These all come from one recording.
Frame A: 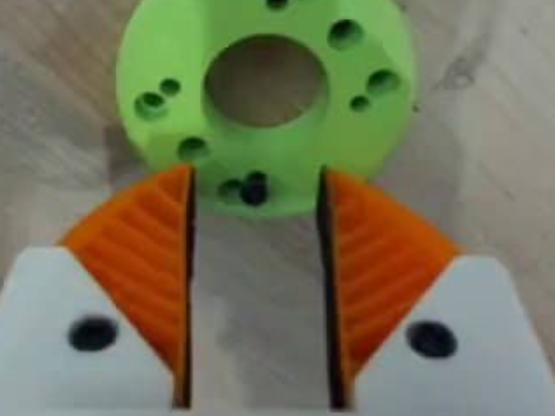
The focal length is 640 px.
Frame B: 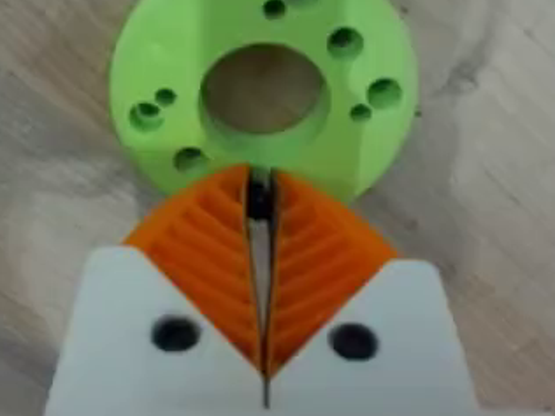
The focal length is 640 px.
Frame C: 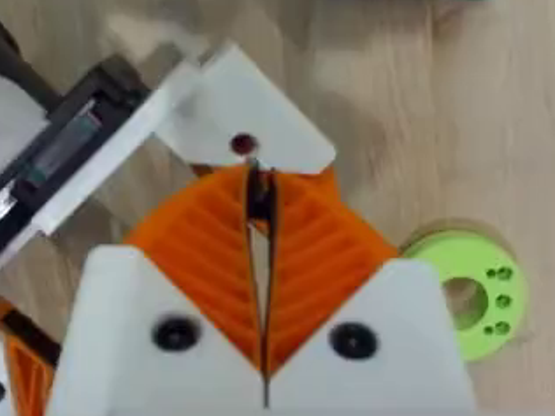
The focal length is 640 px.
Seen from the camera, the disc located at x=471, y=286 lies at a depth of 43.4cm.
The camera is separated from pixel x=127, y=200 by 40.5cm.
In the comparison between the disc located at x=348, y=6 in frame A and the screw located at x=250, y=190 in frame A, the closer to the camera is the disc.
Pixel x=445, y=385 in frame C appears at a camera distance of 12.9cm.
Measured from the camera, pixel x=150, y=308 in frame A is 13.0cm away.
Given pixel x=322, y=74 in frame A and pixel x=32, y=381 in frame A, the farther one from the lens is pixel x=322, y=74 in frame A.
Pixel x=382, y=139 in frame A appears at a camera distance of 20.8cm.
